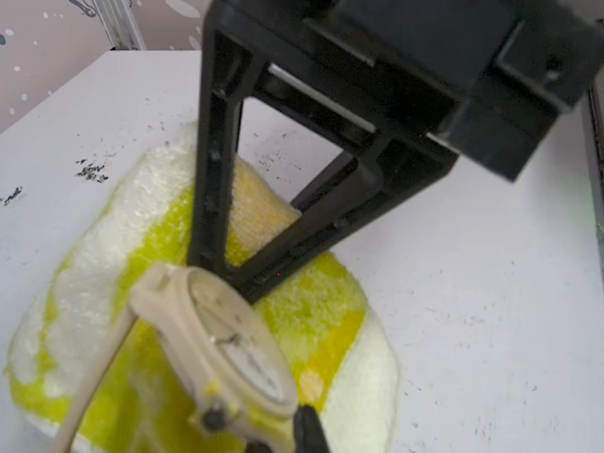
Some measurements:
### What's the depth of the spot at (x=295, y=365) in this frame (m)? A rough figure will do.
Approximately 0.13 metres

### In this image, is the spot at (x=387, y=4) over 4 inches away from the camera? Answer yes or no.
No

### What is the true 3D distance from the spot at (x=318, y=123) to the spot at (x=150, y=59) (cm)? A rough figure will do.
Approximately 68 centimetres

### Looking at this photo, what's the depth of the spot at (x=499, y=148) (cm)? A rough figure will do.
Approximately 8 centimetres

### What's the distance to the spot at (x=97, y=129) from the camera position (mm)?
Approximately 574 millimetres

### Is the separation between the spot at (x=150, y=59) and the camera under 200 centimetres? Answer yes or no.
Yes

